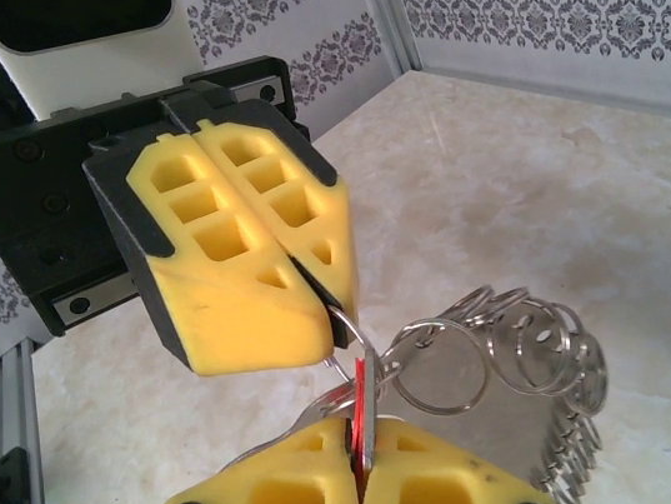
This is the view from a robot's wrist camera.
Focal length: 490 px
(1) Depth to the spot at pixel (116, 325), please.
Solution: 639 mm
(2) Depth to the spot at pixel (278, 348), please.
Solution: 107 mm
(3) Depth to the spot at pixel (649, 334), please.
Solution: 337 mm
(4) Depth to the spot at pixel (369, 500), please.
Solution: 63 mm
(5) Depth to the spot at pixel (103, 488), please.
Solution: 456 mm
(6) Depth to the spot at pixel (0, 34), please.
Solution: 123 mm
